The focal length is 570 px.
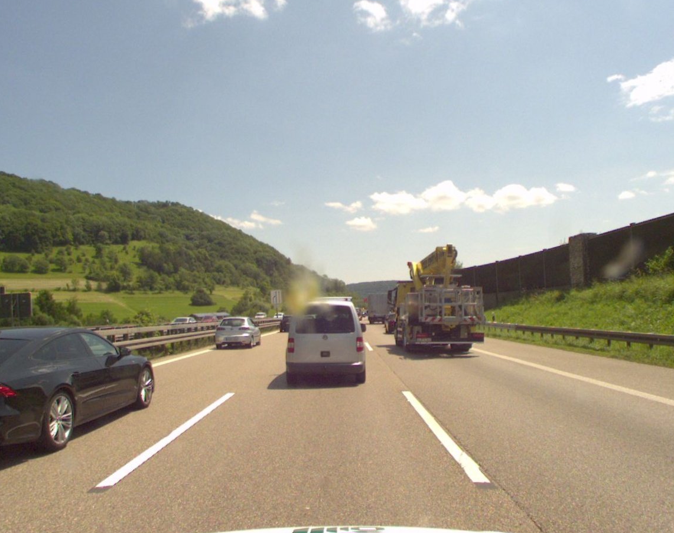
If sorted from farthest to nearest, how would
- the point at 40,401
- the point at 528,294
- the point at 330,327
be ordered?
the point at 528,294 → the point at 330,327 → the point at 40,401

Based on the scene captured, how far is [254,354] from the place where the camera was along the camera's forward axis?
21593mm

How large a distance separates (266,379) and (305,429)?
19.7 feet

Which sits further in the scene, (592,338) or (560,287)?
(560,287)

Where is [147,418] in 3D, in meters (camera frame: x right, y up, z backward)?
(-2.82, -2.23, -8.29)

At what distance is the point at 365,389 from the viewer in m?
11.2

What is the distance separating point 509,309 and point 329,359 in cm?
3530

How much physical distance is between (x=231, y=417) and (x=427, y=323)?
12980 millimetres

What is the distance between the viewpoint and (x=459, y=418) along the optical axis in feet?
25.9

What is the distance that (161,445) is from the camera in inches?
257

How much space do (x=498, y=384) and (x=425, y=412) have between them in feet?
10.6

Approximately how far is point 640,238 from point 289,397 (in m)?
26.1

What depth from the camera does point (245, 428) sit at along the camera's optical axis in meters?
7.51

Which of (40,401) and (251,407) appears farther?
(251,407)

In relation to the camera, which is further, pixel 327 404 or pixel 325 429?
pixel 327 404

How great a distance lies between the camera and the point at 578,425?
288 inches

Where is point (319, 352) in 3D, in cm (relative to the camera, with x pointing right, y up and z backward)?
(-38, -175, -1161)

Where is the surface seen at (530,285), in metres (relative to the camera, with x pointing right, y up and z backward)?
(15.27, -1.53, -45.54)

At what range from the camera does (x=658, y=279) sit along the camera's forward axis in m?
25.0

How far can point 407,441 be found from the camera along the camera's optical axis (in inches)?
261

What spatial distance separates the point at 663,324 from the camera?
2181 centimetres

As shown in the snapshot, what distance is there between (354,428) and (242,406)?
2592 millimetres

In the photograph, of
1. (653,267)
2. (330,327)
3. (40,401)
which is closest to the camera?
(40,401)
